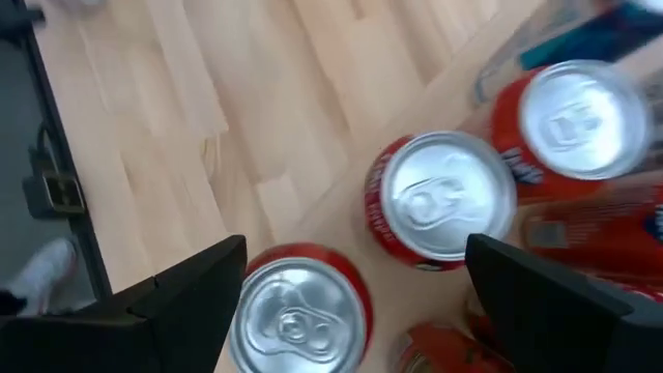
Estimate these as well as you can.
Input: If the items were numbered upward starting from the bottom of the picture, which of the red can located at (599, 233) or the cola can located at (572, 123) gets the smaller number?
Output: The red can
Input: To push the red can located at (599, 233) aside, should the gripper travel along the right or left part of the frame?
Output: Right
